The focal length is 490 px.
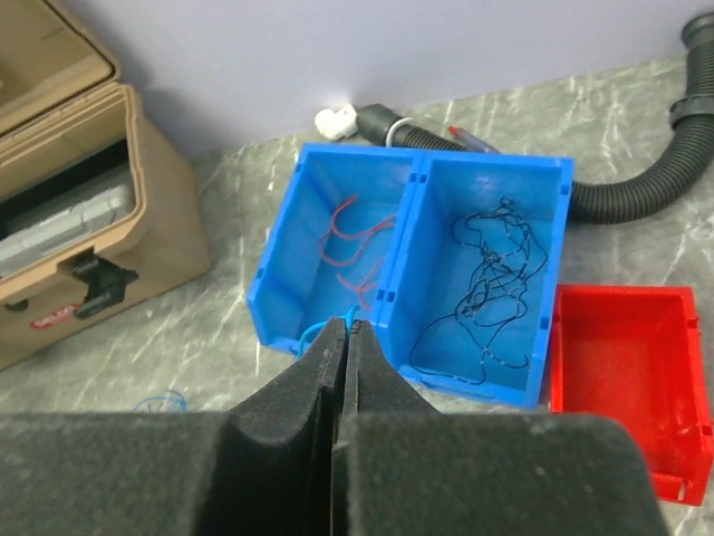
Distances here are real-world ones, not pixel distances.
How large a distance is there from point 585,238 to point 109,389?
25.31 inches

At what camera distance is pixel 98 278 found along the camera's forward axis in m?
0.564

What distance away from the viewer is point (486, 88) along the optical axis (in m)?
0.665

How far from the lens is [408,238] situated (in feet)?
1.604

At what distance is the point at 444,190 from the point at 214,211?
0.365 metres

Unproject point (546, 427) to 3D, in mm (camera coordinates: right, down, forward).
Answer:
(13, 11, 32)

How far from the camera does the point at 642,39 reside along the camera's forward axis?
58.6 centimetres

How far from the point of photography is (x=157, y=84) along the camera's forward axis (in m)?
0.678

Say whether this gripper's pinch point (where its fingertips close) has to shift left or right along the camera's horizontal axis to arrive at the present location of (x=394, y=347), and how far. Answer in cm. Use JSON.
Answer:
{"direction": "right", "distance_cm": 4.0}

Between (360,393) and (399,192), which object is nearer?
(360,393)

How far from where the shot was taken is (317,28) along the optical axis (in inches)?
23.25

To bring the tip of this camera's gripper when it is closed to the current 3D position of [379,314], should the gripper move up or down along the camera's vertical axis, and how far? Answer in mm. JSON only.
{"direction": "down", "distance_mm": 26}

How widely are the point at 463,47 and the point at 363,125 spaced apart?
6.40 inches

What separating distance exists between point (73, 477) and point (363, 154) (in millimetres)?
538

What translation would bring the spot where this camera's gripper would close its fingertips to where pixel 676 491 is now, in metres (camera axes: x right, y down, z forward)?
(0.273, 0.171, 0.251)

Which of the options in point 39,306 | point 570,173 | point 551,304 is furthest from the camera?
point 39,306

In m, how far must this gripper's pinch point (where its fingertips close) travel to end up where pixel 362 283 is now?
0.458

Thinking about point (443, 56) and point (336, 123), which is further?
point (336, 123)

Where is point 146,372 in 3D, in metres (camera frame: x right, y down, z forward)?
(-0.284, 0.141, 0.659)

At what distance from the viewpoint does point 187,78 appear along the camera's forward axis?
0.668 m

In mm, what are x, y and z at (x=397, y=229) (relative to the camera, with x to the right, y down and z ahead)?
(42, -40, 497)

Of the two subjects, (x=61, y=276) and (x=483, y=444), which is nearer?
(x=483, y=444)

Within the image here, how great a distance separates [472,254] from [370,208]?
5.93 inches

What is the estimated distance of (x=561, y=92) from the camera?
634 millimetres

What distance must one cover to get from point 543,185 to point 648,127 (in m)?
0.196

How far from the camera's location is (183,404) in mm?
621

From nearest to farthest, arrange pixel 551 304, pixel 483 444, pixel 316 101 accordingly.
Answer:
pixel 483 444, pixel 551 304, pixel 316 101
